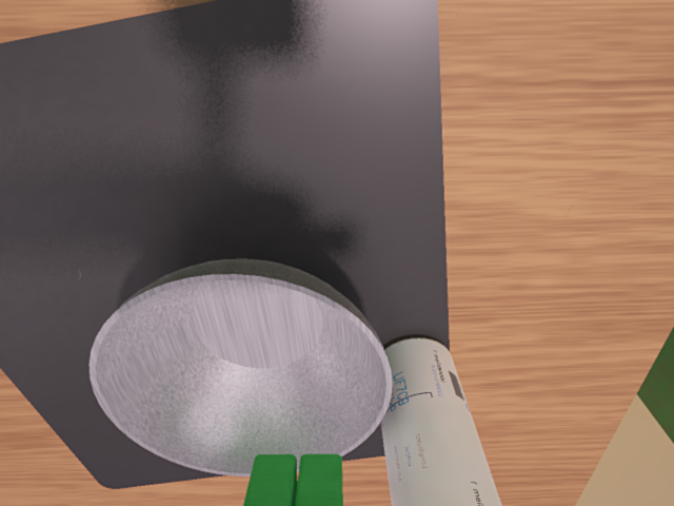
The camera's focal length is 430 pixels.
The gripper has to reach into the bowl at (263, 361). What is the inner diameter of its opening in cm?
15
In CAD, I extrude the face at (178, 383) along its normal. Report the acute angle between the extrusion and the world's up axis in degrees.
52
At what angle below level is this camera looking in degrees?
57
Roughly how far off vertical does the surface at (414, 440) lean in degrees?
0
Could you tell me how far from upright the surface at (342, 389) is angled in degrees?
34
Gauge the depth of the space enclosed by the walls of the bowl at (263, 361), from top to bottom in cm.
5
